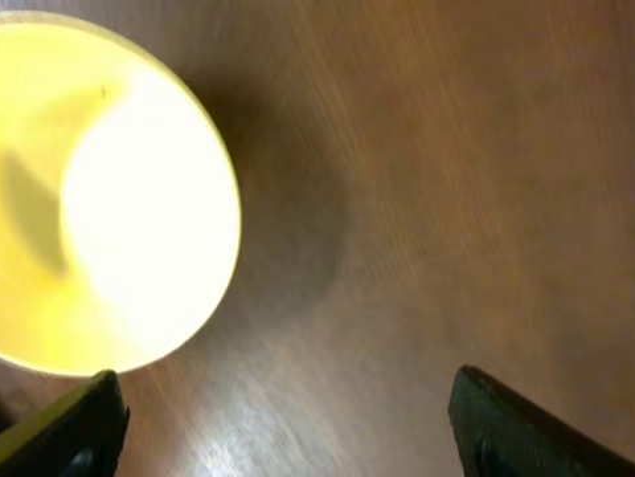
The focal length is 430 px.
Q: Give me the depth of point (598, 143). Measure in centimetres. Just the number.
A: 19.5
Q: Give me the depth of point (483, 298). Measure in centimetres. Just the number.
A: 21.2
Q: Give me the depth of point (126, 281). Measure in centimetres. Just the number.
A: 19.1
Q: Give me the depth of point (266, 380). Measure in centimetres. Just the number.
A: 21.7
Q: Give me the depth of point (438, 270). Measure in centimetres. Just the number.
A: 20.6
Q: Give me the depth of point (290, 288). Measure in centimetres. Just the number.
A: 20.4
